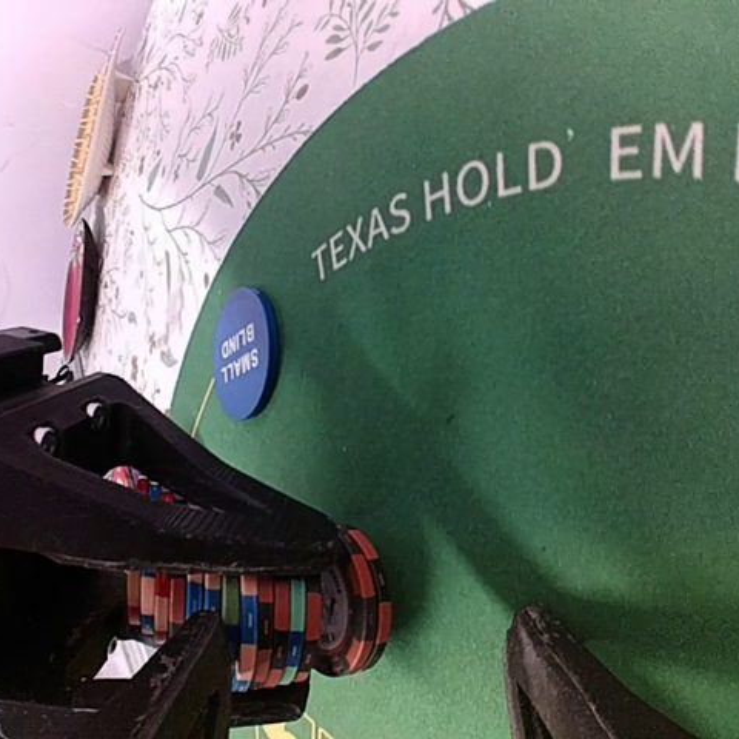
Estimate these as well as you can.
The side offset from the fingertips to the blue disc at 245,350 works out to 4.3 cm to the left.
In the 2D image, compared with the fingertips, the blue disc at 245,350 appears higher.
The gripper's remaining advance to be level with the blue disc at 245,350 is 10.7 cm.
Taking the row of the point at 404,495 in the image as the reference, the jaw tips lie below it.
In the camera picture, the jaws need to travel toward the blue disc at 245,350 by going up.
